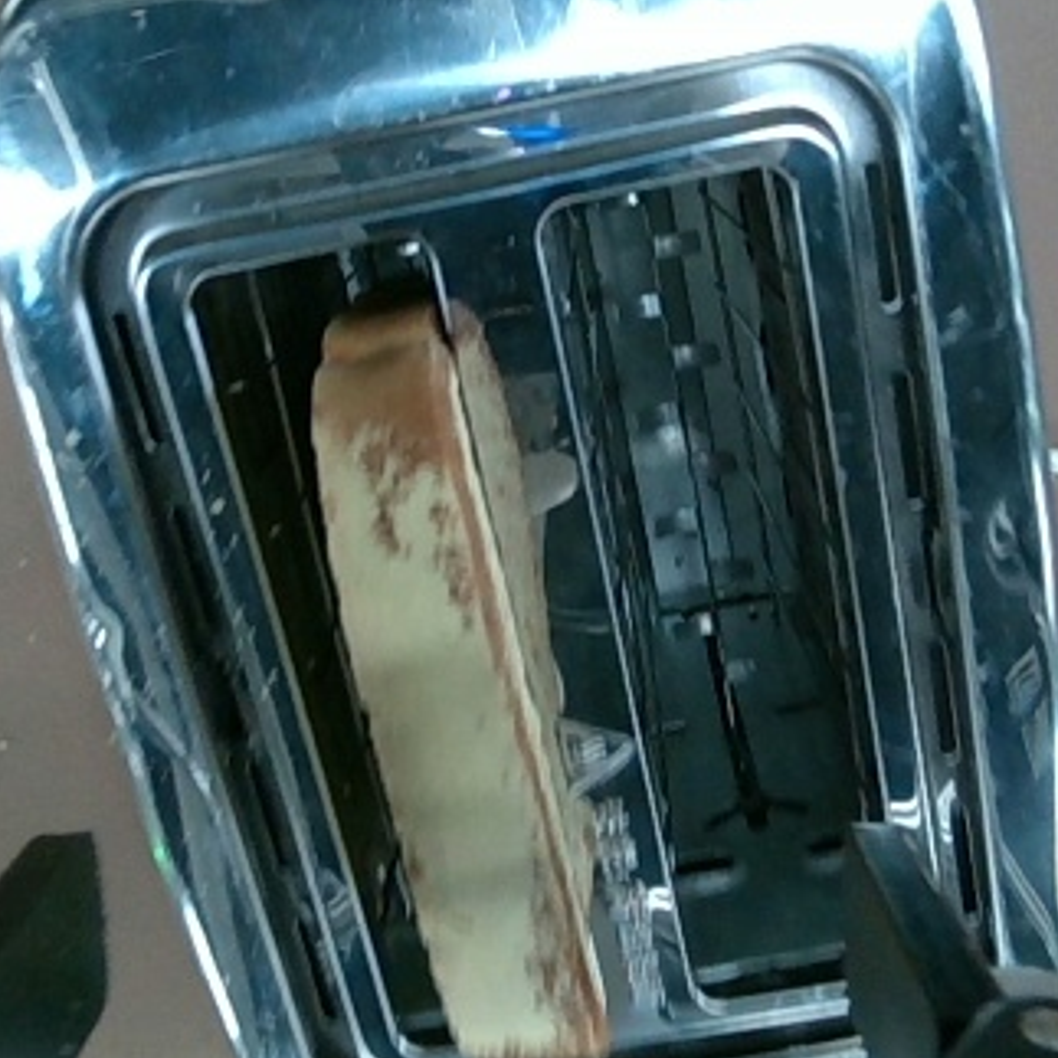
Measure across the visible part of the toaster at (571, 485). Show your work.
Physical span ≈ 14.9 cm
Opposite edges: (67, 568), (1037, 409)
Apparent span = √((1037 − 67)² + (568 − 409)²) = 983 px
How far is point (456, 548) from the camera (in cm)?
17.3
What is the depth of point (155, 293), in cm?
18.1
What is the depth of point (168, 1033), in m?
0.427
